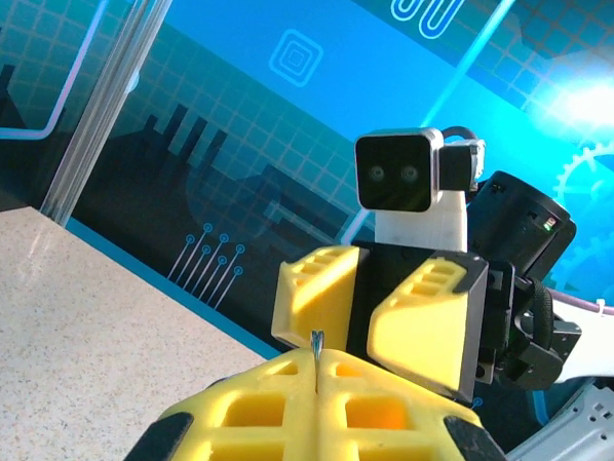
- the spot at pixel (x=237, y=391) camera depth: 0.07 m
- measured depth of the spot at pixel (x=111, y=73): 0.69 m
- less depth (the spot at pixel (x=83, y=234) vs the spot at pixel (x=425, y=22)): The spot at pixel (x=425, y=22)
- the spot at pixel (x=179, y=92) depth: 0.71 m
